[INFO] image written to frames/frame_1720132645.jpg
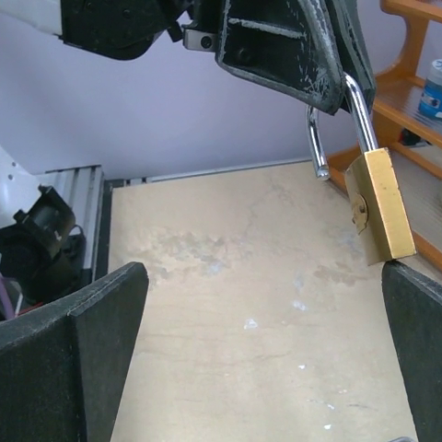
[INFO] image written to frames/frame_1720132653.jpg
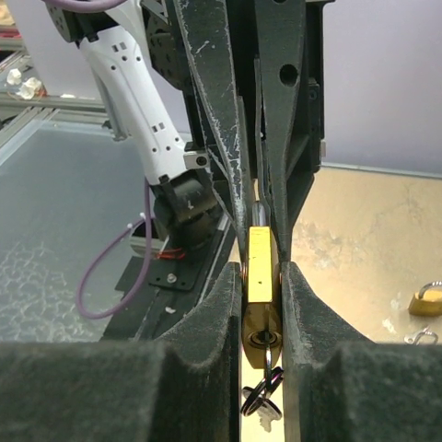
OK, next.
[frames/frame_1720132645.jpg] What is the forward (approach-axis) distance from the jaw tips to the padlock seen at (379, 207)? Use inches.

0.4 inches

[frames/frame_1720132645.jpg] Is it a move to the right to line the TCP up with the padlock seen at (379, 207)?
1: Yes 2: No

1

